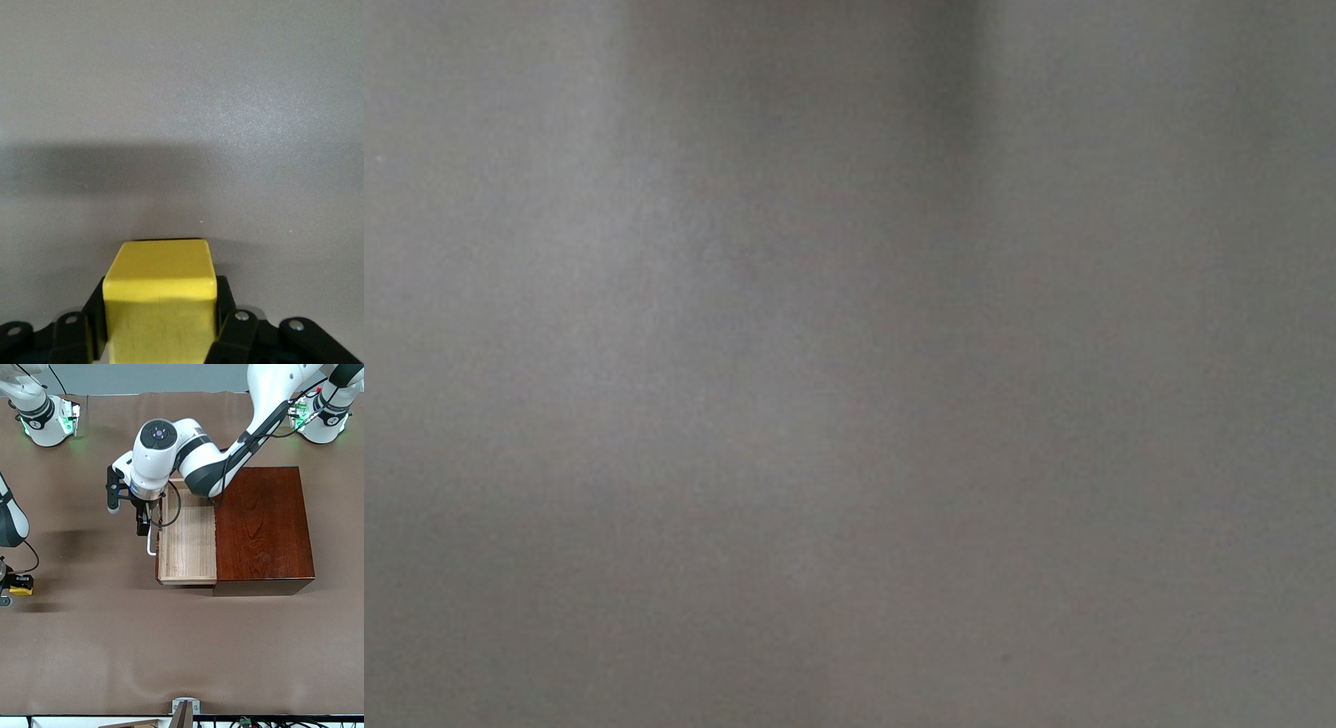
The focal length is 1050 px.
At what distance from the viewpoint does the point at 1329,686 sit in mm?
332

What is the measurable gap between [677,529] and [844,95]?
15.4cm

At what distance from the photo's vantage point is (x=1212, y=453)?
342 mm

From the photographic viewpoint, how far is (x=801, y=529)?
333 mm

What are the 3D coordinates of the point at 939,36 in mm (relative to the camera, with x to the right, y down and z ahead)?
(29, -110, 363)

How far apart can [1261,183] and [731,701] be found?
0.240 meters

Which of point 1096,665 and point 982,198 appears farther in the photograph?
point 982,198

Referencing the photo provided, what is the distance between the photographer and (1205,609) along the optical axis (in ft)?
1.095

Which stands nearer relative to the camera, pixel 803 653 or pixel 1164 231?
pixel 803 653

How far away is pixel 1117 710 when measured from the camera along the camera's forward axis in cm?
32.7

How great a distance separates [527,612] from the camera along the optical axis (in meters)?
0.325

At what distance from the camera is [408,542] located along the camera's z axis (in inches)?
12.89

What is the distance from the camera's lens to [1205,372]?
347mm

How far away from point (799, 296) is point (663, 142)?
7.0 centimetres

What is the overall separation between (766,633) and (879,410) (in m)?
0.080

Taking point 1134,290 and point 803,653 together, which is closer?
point 803,653

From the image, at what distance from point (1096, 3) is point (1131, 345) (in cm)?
11.7

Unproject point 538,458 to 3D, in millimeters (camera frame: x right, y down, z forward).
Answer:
(-102, 31, 334)

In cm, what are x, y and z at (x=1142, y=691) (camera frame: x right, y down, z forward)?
(9.0, 10.2, 32.9)

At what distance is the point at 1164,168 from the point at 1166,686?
0.546ft

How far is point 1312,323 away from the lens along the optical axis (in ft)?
1.152
